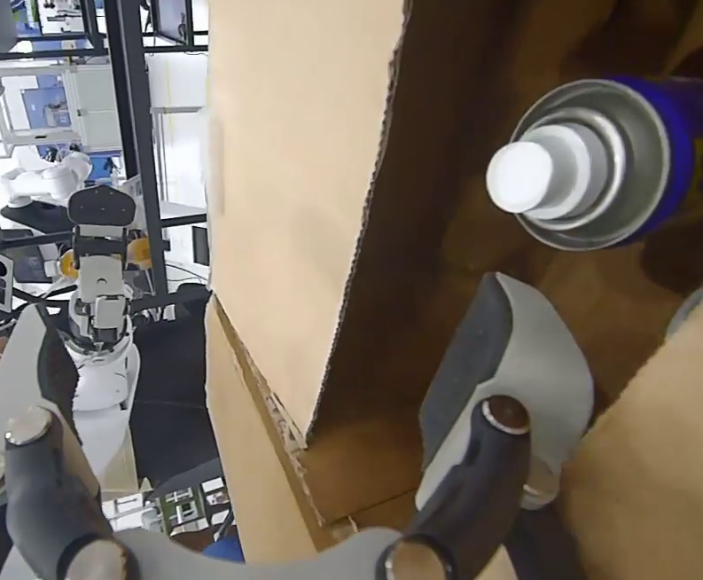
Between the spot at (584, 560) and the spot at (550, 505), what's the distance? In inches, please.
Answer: Best guess: 0.4 in.
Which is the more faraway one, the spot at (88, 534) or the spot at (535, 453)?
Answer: The spot at (535, 453) is the farther one.
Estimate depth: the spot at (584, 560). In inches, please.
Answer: Depth: 3.4 in.
